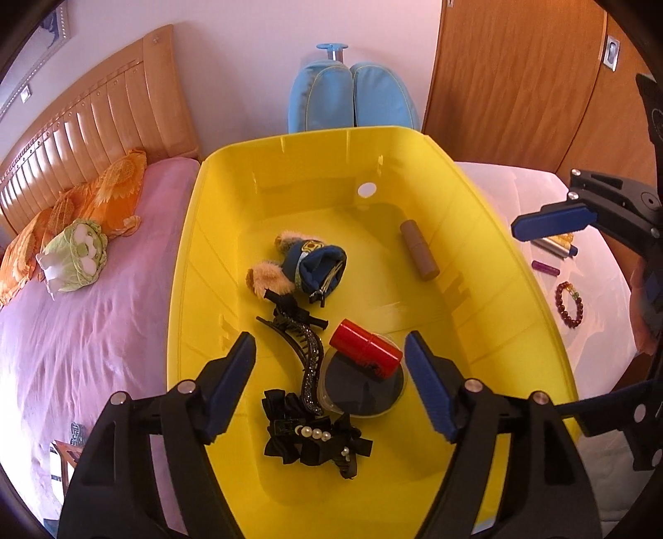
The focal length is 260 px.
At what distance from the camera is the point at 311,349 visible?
203 mm

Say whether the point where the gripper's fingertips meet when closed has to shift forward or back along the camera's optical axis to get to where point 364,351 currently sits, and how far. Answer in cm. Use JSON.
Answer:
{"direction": "forward", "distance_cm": 4.9}

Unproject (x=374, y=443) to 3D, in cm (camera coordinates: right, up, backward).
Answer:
(3.9, -14.9, -18.0)

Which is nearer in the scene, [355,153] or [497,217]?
[497,217]

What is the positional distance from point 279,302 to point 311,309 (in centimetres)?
4.2

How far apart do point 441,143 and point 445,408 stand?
3.999ft

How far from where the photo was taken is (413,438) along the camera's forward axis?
181 mm

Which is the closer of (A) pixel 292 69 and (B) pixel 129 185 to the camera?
(B) pixel 129 185

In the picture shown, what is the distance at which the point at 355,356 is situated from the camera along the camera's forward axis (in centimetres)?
18.4

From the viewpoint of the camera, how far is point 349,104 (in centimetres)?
64.6

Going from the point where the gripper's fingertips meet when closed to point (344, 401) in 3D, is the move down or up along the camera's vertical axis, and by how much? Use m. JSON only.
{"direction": "down", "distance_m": 0.070}

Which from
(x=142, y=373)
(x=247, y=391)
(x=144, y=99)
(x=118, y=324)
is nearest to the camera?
(x=247, y=391)

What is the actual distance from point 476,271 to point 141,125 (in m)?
1.159

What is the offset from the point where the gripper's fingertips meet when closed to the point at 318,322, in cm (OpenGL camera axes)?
(-0.9, -1.1, -9.7)

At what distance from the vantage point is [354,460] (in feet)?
0.505

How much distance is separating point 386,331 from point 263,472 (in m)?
0.179

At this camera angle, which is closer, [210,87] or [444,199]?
[444,199]

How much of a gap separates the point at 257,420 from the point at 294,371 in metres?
0.059

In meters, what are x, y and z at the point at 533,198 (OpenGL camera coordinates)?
(0.413, 0.147, -0.371)

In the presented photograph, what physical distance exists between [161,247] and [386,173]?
63.3cm

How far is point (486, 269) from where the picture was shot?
0.597ft

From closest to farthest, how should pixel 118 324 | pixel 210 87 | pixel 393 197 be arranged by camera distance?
pixel 393 197, pixel 118 324, pixel 210 87

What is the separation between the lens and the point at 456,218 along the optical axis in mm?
211

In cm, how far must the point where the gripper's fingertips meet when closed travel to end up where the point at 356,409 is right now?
9.4

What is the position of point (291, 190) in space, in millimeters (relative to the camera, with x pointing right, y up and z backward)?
(-44, 97, -292)

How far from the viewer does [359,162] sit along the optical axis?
27.4 centimetres

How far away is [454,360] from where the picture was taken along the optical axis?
220mm
